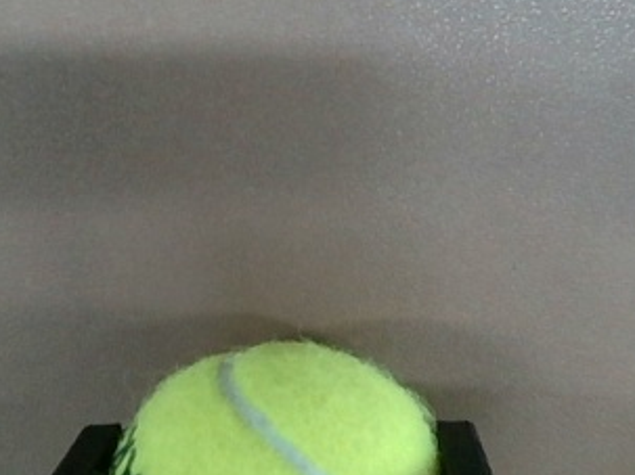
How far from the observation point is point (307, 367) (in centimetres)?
14.2

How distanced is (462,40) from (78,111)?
2.98 inches

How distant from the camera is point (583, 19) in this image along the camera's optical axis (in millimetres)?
151

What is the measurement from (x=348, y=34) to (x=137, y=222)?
0.056 meters

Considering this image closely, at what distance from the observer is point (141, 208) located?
0.163 meters

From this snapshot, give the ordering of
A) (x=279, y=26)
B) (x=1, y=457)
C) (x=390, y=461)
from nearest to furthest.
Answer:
1. (x=390, y=461)
2. (x=279, y=26)
3. (x=1, y=457)

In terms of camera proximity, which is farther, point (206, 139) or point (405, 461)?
point (206, 139)

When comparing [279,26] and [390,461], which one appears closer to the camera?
[390,461]

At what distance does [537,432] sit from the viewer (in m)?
0.173

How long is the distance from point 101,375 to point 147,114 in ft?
0.183

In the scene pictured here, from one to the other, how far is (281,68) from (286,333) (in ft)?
0.177

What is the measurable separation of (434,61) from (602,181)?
41 millimetres

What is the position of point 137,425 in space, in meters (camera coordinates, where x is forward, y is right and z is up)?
(0.142, -0.031, -0.032)

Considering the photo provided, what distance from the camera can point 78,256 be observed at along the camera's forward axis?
0.166m

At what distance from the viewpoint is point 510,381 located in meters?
0.170

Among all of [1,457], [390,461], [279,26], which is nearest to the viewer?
[390,461]

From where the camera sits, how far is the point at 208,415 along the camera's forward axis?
0.134 meters

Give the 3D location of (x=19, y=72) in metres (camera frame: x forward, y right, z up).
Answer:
(0.156, -0.058, 0.032)

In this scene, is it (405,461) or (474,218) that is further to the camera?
(474,218)

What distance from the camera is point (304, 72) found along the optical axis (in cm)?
15.5

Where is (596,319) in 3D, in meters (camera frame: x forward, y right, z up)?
(0.166, 0.057, -0.016)

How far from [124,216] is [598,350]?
100 mm

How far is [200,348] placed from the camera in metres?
0.170
